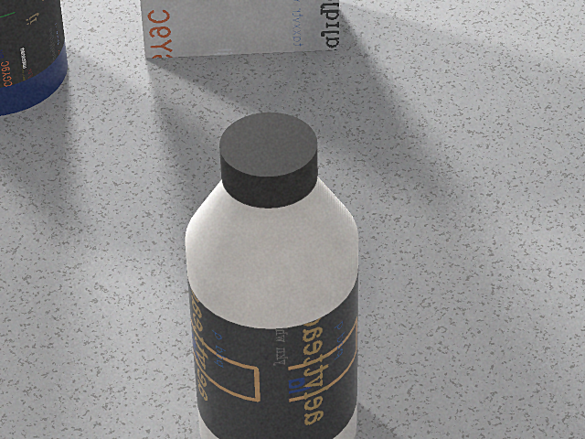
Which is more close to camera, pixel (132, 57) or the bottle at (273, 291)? the bottle at (273, 291)
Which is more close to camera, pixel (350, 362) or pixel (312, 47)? pixel (350, 362)
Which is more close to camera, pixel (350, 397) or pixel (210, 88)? pixel (350, 397)
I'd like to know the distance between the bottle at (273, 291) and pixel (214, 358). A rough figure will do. about 43 mm
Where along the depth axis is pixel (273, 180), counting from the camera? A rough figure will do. about 564 mm
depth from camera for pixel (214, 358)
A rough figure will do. about 611 mm
